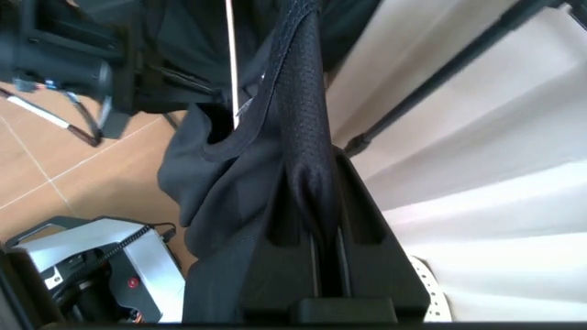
Less than 230 cm between the lens and the surface at (x=449, y=267)? yes
How far does the surface at (x=486, y=239) sit from the surface at (x=144, y=264)? Measure in cm. 98
At what distance from the camera does the surface at (x=338, y=97) appear? Measure in cm. 92
